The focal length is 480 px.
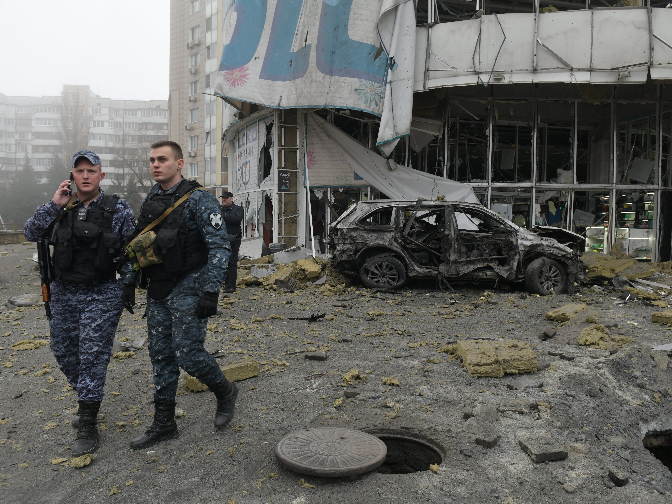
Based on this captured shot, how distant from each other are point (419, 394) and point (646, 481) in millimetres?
1606

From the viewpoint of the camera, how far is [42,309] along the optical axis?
784 cm

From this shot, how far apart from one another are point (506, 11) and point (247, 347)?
52.1ft

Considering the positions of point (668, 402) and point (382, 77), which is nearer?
point (668, 402)

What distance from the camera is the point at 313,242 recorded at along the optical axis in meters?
12.7

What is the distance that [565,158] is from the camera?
51.1ft

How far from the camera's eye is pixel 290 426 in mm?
3379

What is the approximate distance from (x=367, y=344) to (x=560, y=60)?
1082cm

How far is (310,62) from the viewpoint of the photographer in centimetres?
1285

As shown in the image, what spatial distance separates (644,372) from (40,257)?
5.09 meters

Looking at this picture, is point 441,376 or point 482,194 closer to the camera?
point 441,376

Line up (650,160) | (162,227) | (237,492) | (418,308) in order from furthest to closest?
(650,160) → (418,308) → (162,227) → (237,492)

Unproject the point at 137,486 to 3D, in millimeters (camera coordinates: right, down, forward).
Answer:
(-1086, 1285, 2671)

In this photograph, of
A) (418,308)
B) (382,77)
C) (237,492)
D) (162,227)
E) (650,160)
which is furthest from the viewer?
(650,160)

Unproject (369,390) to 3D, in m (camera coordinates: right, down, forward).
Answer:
(0.28, 1.15, 4.01)

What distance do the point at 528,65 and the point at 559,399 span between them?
11.3 m

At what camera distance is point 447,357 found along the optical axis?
491 centimetres

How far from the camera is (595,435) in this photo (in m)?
3.37

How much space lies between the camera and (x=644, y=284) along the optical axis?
9.96 metres

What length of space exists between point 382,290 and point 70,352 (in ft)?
20.6

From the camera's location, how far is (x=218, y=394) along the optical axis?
335 centimetres

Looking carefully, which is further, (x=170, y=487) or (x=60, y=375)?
(x=60, y=375)

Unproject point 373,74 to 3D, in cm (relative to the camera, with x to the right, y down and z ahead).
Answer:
(99, -466, 1265)
